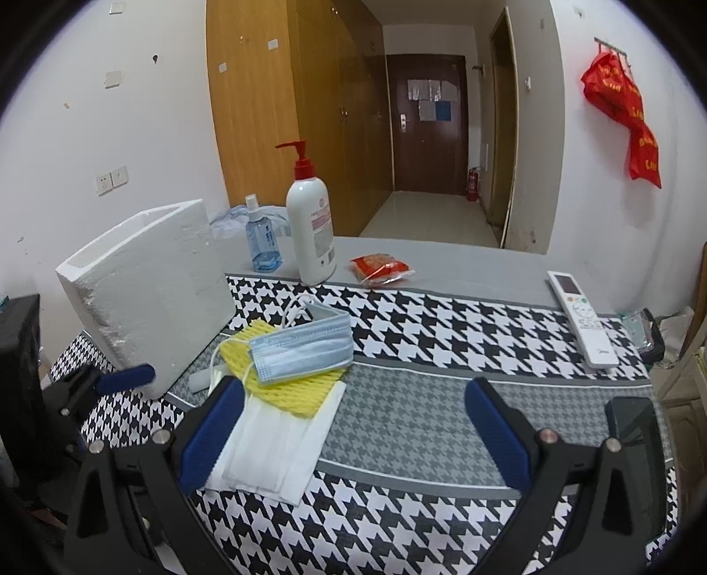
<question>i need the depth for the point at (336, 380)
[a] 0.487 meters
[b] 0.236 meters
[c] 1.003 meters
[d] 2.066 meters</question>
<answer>b</answer>
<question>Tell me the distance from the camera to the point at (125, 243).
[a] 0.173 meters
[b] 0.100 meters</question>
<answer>a</answer>
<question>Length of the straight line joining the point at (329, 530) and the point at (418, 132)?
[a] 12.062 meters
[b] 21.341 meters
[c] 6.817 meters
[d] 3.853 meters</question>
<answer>d</answer>
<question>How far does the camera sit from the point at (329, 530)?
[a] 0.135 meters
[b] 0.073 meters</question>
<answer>a</answer>
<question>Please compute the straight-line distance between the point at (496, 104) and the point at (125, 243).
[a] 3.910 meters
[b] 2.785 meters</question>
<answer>b</answer>
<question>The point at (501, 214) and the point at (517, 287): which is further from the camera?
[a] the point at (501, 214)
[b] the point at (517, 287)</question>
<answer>a</answer>
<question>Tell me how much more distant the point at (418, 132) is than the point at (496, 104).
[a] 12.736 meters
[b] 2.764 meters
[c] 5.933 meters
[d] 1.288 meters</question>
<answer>d</answer>
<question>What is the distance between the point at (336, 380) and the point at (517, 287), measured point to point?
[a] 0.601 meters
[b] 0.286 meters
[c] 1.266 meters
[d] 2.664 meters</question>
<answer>b</answer>
